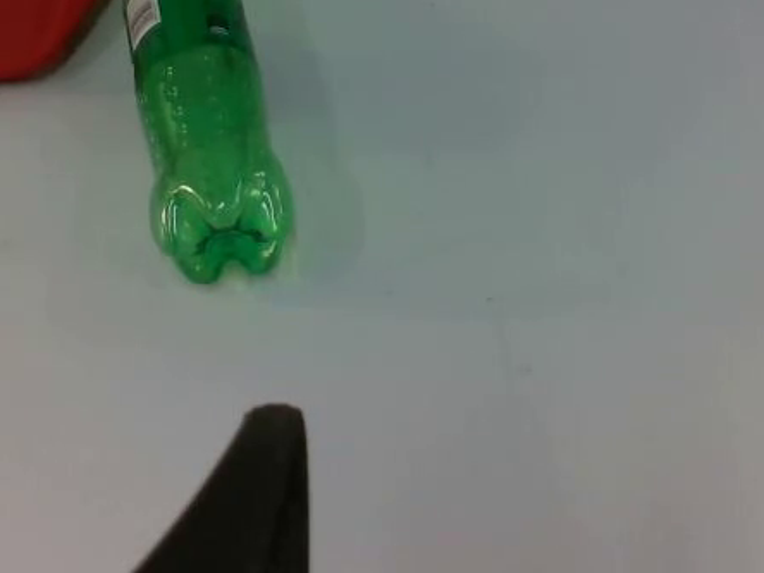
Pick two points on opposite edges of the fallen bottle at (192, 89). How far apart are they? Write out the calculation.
True size ~ 6.0 cm
Edges: (136, 97), (260, 81)
Size in the image = sqrt((260 - 136)**2 + (97 - 81)**2) = 125 px
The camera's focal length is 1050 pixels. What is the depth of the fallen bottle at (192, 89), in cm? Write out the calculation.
Distance from the camera = focal length * true size / size in the image = 1050 * 6.0 / 125 = 50.4 cm
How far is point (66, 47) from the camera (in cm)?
56.8
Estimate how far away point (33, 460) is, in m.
0.423
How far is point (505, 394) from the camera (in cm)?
43.8
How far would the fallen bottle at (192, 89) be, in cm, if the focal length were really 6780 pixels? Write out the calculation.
Distance from the camera = focal length * true size / size in the image = 6780 * 6.0 / 125 = 325.4 cm
